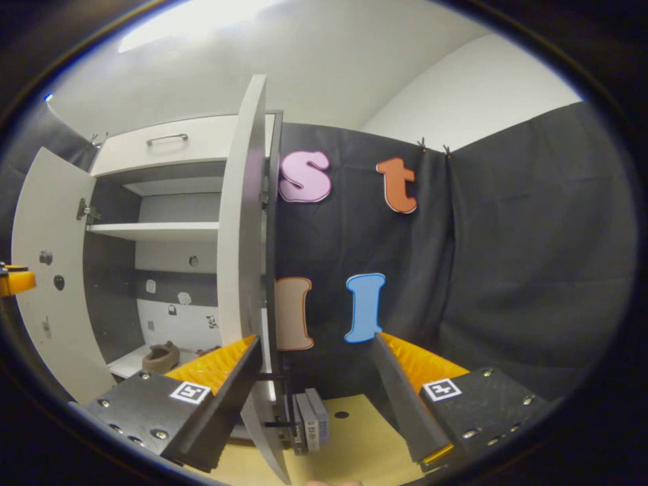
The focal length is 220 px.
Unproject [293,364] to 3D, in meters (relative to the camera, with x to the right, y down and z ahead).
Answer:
(-0.107, 0.497, 0.660)

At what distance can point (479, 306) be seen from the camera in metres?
0.593

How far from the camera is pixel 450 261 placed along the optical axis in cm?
74.2

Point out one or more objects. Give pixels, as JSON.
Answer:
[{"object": "brown shoe", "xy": [161, 357]}, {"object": "yellow floor", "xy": [356, 439]}]

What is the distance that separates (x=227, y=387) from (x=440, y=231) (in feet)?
2.715

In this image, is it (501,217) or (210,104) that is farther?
(210,104)

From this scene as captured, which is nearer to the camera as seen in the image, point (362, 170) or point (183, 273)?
point (183, 273)

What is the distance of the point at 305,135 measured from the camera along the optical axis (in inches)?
29.95

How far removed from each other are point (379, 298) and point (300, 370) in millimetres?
419

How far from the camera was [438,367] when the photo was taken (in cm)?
8.7

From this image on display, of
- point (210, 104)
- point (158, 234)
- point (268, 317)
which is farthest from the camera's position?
point (210, 104)

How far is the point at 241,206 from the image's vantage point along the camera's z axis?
139 mm

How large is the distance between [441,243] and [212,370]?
818 mm

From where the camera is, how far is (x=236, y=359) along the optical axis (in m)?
0.104

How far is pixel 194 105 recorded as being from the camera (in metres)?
1.378

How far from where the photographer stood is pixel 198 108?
4.711 ft

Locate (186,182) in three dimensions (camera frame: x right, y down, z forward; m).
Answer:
(-0.375, -0.191, 0.487)

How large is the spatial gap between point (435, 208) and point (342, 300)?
526 mm
